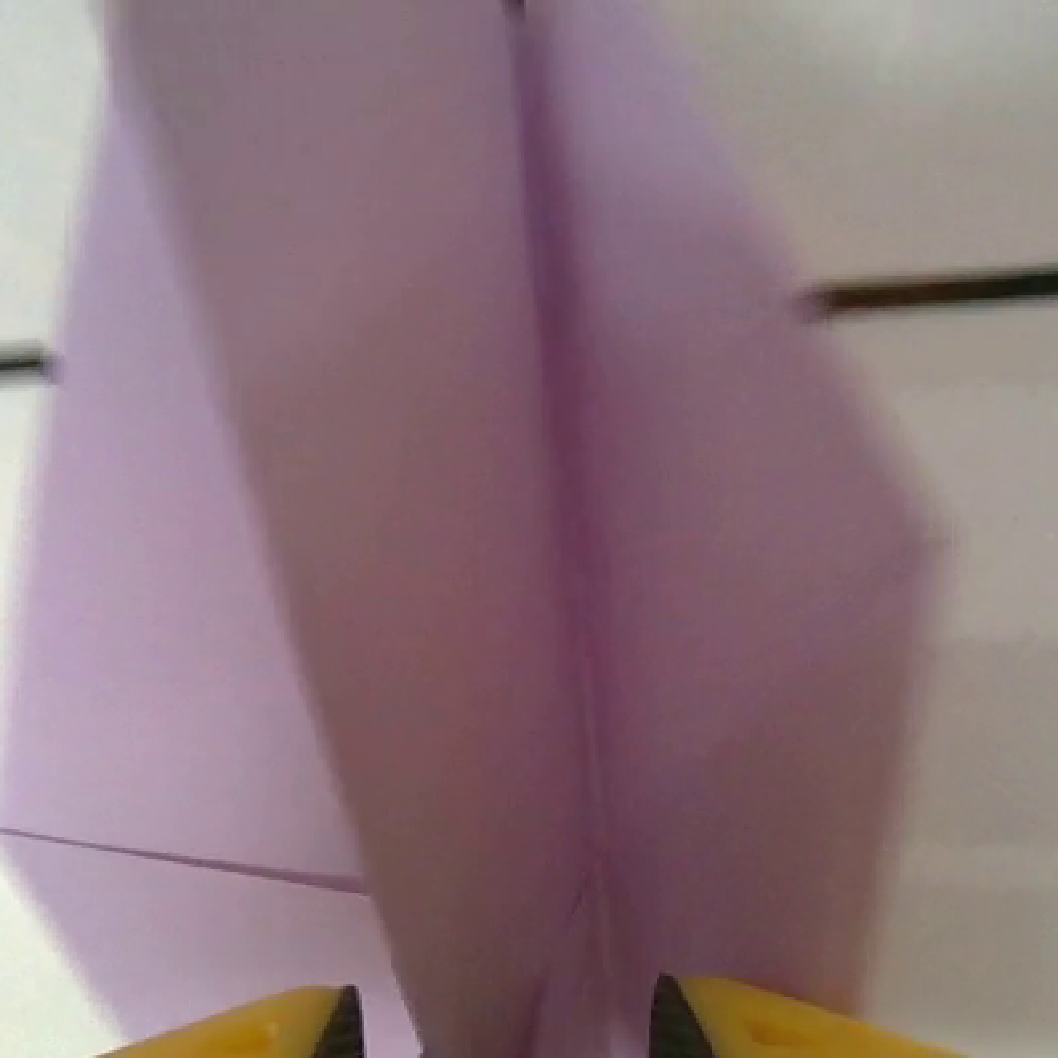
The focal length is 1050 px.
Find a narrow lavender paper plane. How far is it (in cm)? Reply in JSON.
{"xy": [466, 644], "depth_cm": 11.9}
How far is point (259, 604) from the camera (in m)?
0.13
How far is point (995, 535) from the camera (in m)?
0.12
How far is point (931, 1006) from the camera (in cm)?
11.3
